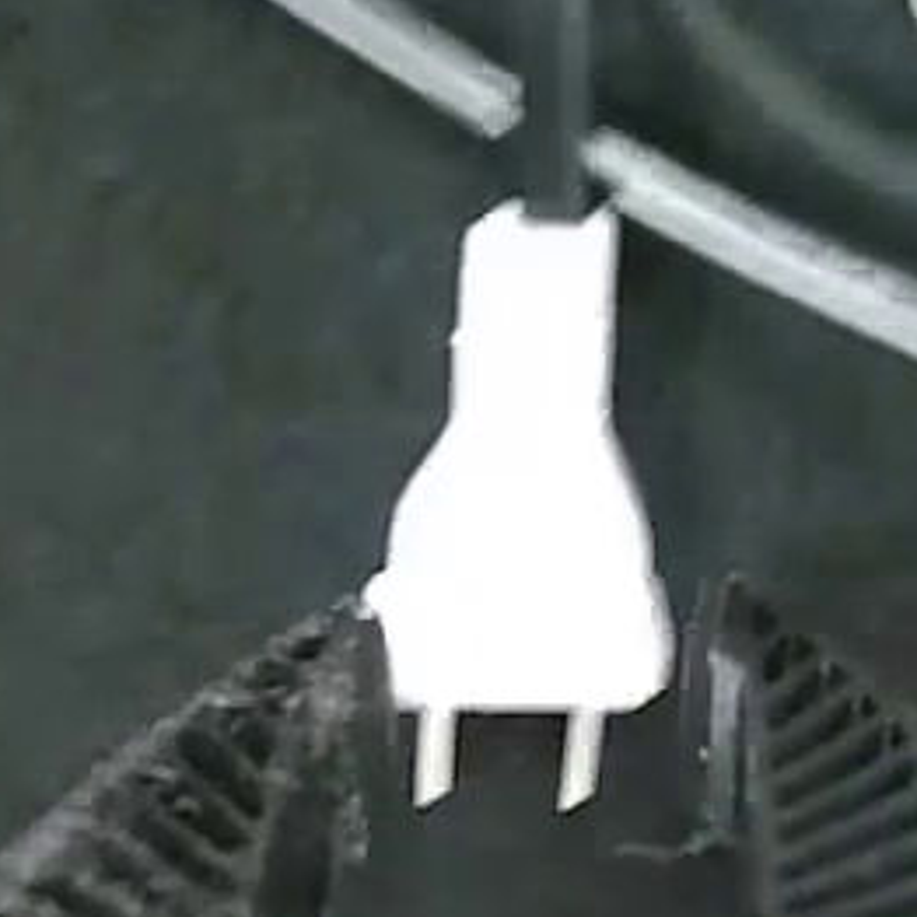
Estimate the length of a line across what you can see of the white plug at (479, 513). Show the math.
Real size: about 1.9 cm
Edge pixels: (395, 524), (634, 493)
Size in pixels = sqrt((634 - 395)^2 + (524 - 493)^2) = 241 px
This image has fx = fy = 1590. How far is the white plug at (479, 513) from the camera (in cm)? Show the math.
Depth = focal length * real size / size in pixels = 1590 * 1.9 / 241 = 12.5 cm
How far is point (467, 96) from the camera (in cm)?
12.9
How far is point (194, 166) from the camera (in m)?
0.133
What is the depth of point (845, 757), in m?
0.108
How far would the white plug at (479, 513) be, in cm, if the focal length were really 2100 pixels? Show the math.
Depth = focal length * real size / size in pixels = 2100 * 1.9 / 241 = 16.6 cm
